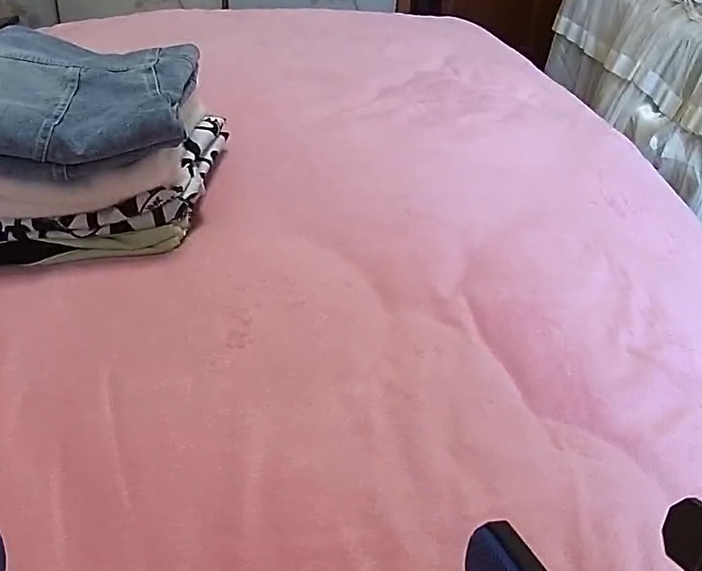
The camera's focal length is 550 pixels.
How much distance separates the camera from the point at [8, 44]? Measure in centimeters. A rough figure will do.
52 centimeters
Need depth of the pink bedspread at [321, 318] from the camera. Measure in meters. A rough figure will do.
0.48 meters
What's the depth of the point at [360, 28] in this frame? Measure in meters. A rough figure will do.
1.33 meters
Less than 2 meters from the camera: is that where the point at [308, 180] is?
Yes
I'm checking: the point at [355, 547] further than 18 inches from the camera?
No
